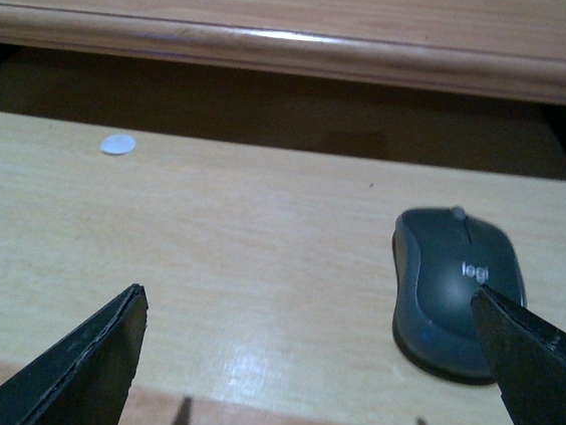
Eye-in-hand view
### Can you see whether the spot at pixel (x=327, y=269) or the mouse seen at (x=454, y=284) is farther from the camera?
It would be the spot at pixel (x=327, y=269).

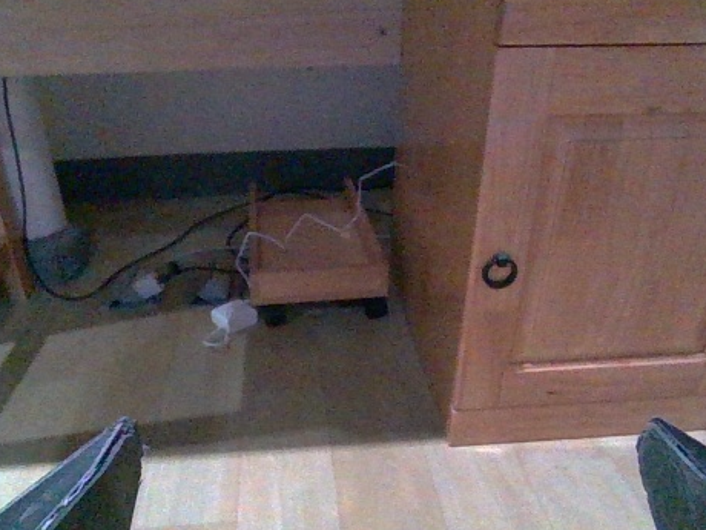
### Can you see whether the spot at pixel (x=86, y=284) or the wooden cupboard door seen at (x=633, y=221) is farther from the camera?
It would be the spot at pixel (x=86, y=284).

